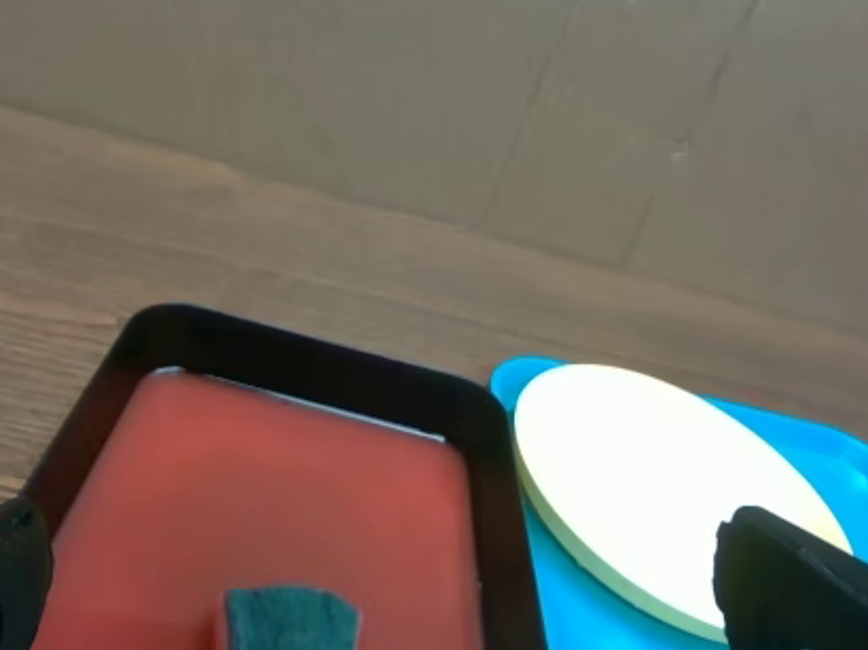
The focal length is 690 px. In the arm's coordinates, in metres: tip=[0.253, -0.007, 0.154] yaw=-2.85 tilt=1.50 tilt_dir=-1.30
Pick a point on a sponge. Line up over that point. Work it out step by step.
Sponge: at (286, 627)
Where the gripper would land: below the image
Error right in the image ≈ 0.008 m
Error up in the image ≈ 0.073 m
Image right, in the arm's axes = (cos(yaw), sin(yaw)) = (cos(-2.85), sin(-2.85)) = (-0.958, -0.287)
Image up, in the arm's axes = (-sin(yaw), cos(yaw)) = (0.287, -0.958)
Move = error right * image right + error up * image up = 0.008 * (-0.958, -0.287) + 0.073 * (0.287, -0.958) = (0.013, -0.072) m
Target = tip + move = (0.253, -0.007) + (0.013, -0.072) = (0.266, -0.079) m
Length of the move = sqrt(0.013^2 + (-0.072)^2) = 0.073 m
Lined up already (within 0.02 m)? 0.073 >= 0.02, so no
